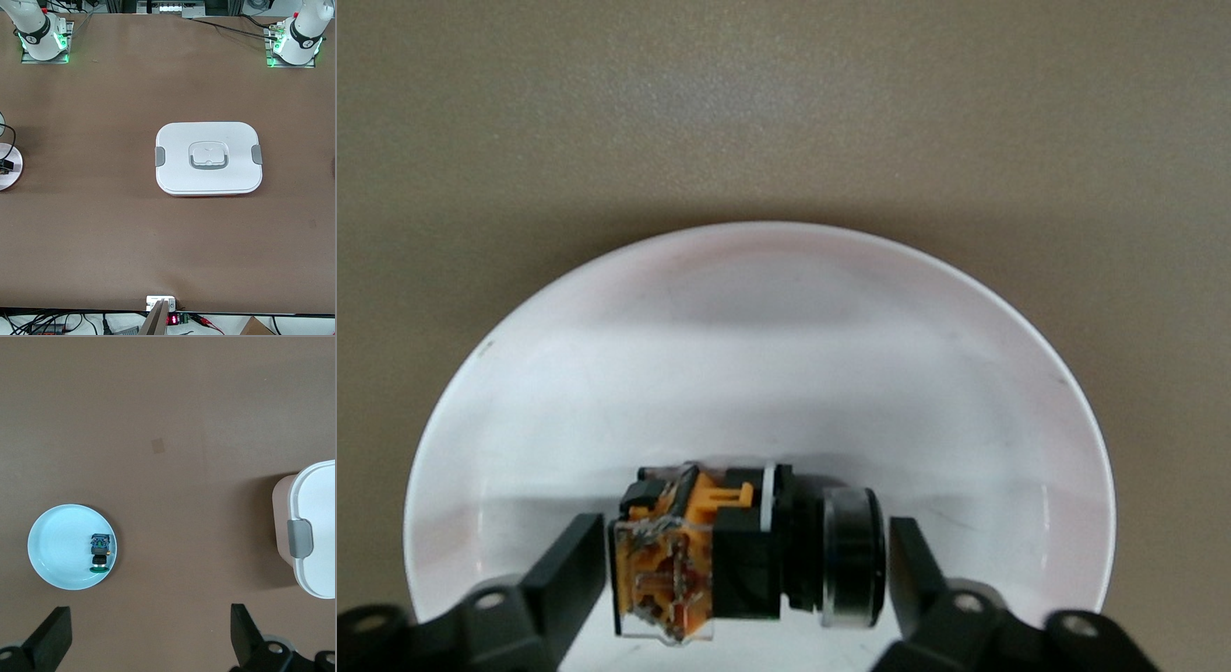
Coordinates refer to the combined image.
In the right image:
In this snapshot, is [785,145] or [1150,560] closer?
[785,145]

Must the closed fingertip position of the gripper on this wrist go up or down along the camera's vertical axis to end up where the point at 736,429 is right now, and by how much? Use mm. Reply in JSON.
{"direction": "up", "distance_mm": 34}

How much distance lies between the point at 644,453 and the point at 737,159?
84 mm

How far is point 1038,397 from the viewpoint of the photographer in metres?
0.143

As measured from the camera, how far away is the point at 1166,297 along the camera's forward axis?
0.148m

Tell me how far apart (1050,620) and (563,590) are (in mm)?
105

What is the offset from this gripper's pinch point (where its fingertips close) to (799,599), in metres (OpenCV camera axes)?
(0.014, 0.007, -0.026)

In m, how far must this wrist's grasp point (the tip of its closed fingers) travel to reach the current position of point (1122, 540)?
0.116

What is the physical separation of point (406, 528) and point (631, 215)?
0.313 feet

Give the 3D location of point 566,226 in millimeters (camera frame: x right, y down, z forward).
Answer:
(-56, -28, 137)

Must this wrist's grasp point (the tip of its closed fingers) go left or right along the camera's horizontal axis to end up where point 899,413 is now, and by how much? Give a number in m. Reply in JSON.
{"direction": "right", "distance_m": 0.042}

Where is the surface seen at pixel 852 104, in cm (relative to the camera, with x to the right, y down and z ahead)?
(1.6, -5.7, 13.2)

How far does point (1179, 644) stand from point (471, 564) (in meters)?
0.226

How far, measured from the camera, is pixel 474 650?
9.6 cm

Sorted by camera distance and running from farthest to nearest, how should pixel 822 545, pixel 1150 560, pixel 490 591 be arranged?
1. pixel 1150 560
2. pixel 822 545
3. pixel 490 591

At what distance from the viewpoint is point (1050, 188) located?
0.139 meters

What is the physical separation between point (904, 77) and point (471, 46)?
10.2 centimetres

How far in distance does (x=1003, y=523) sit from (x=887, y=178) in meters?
0.106

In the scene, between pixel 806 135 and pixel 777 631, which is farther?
pixel 777 631

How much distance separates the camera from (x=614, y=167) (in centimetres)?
13.3

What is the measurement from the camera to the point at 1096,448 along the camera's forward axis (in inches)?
5.42

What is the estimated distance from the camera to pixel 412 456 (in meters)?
0.152

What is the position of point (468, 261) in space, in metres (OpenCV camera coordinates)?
(-0.082, -0.020, 0.138)

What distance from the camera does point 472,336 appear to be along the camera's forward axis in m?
0.143

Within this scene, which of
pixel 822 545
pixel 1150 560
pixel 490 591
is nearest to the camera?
pixel 490 591

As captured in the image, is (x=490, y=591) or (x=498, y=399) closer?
(x=490, y=591)

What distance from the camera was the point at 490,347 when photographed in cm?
12.2
